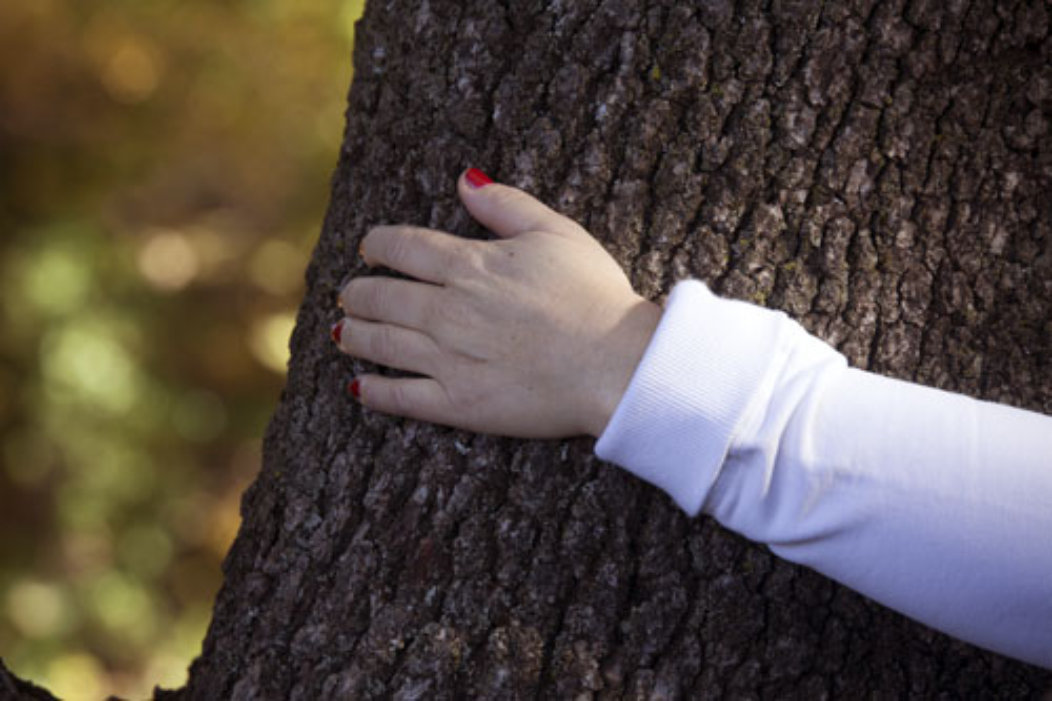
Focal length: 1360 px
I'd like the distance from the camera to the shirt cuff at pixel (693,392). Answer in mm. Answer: 608 mm
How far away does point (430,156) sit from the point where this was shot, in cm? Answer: 69.8 cm
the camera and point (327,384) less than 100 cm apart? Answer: yep
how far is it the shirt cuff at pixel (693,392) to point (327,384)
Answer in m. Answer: 0.209 m
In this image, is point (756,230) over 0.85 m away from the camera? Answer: nope
